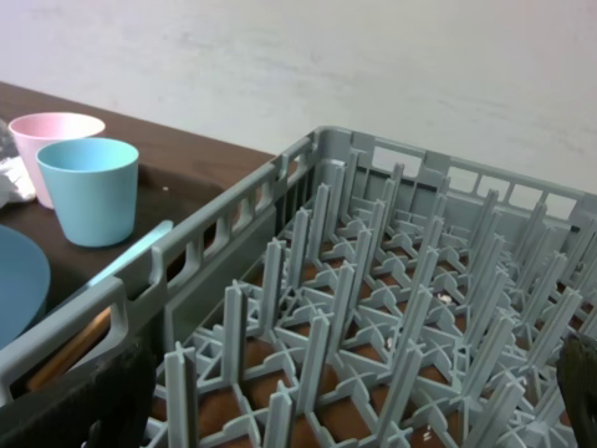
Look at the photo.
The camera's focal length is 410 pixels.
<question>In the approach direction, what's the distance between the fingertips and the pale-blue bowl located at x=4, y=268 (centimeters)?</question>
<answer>17.8 cm</answer>
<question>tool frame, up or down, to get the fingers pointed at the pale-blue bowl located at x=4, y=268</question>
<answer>down</answer>
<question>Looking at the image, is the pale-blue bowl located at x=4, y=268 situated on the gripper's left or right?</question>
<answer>left</answer>
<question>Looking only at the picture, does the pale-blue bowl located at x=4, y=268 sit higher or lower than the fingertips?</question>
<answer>higher</answer>
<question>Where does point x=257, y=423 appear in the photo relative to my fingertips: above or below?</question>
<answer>below</answer>
